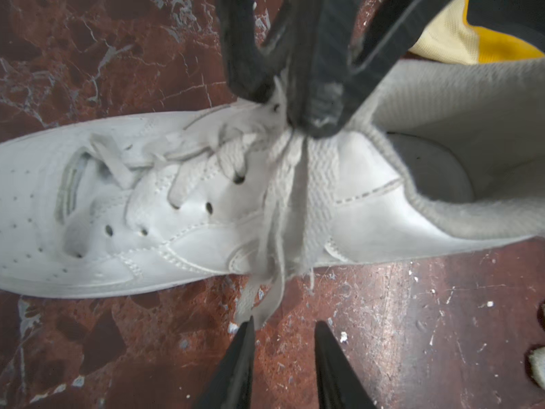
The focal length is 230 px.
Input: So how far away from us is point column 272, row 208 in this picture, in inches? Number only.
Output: 2.5
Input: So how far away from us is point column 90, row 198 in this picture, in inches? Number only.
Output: 3.5
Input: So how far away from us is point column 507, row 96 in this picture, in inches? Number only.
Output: 3.3
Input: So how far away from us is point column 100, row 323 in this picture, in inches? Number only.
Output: 5.7
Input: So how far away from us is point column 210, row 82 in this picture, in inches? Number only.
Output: 7.1
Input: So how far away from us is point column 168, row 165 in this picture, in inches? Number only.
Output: 3.1
